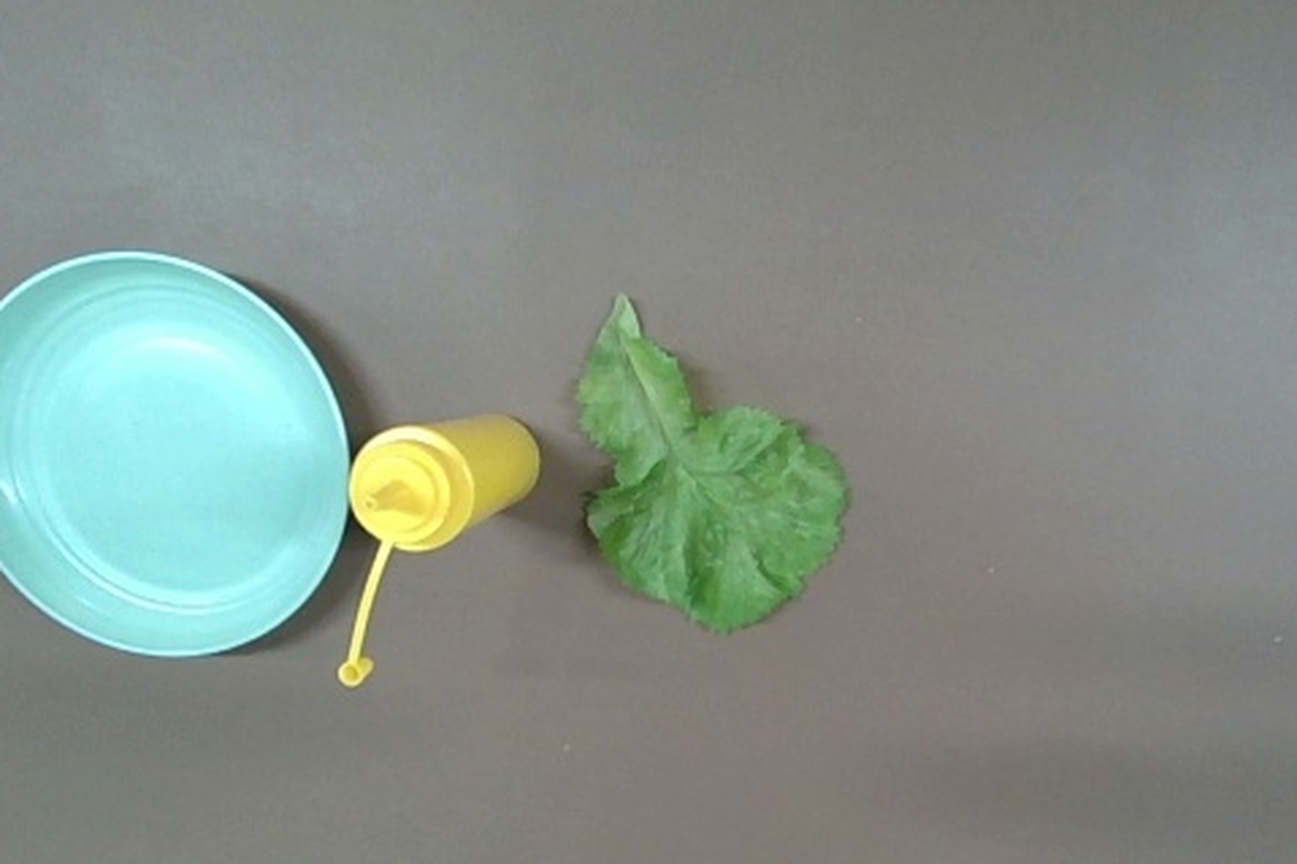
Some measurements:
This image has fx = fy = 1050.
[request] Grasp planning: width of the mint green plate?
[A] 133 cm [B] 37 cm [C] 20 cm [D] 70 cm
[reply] C
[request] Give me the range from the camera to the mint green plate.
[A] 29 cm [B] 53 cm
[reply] B
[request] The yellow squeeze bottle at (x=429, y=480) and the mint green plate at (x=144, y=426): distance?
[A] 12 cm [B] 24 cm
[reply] B
